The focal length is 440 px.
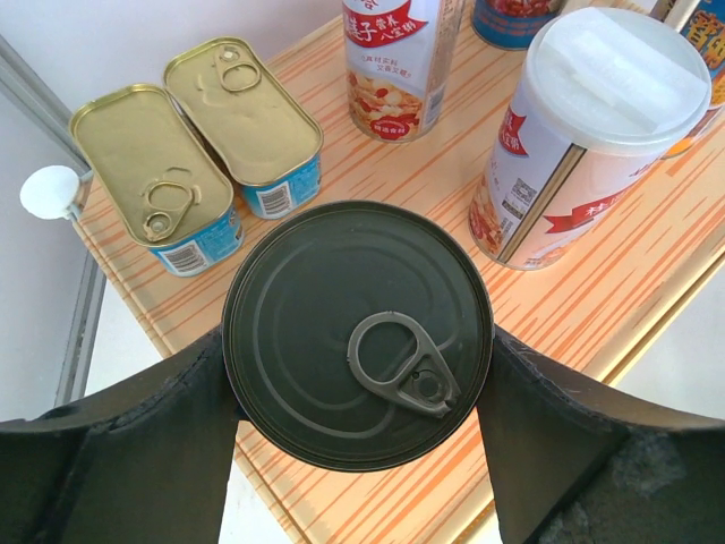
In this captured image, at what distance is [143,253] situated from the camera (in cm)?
26.1

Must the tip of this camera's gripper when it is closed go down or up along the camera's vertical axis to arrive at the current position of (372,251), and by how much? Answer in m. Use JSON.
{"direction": "up", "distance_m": 0.025}

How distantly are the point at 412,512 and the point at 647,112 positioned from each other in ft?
0.641

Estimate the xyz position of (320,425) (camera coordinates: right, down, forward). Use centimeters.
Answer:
(-1.2, 4.0, 11.4)

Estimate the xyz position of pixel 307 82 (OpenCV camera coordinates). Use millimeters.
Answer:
(-41, -134, 310)

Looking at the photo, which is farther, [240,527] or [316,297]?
[240,527]

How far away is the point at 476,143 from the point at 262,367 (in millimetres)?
233

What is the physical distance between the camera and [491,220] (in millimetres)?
236

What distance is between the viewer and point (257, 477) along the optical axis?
21.7cm

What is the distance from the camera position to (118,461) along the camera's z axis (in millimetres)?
67

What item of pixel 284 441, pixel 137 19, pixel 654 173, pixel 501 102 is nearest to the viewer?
pixel 284 441

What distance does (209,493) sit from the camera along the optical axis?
0.345 ft

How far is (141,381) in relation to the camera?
9.1 centimetres

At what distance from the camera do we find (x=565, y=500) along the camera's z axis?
0.077 metres

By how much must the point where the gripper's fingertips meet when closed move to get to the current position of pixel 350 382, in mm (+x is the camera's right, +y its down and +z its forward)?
(-2, 10, -33)

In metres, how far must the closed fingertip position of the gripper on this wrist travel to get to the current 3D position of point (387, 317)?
0.032

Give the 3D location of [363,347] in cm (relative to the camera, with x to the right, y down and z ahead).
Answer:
(-0.1, 2.0, 11.9)

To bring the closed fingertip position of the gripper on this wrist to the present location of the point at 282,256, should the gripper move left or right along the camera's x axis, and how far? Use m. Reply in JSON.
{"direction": "left", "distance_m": 0.021}

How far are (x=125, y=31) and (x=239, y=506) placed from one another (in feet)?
1.752

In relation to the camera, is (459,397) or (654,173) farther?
(654,173)

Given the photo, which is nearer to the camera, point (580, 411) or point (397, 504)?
point (580, 411)

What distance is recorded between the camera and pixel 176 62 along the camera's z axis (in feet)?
0.819

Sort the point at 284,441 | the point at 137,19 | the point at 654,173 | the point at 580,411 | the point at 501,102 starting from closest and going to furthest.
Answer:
the point at 580,411
the point at 284,441
the point at 654,173
the point at 501,102
the point at 137,19

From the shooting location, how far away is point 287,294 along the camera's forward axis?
122 mm

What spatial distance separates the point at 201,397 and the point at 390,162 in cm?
22.0

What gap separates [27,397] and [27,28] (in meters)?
0.413

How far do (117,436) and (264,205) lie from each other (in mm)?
197
